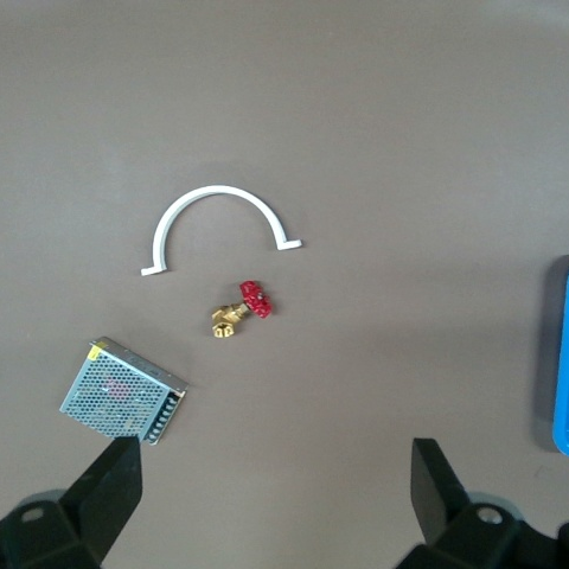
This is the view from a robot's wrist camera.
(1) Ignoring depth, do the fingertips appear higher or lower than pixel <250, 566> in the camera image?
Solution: Higher
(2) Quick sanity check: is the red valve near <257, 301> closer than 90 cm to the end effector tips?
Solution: Yes
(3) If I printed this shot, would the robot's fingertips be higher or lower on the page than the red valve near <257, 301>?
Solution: Lower
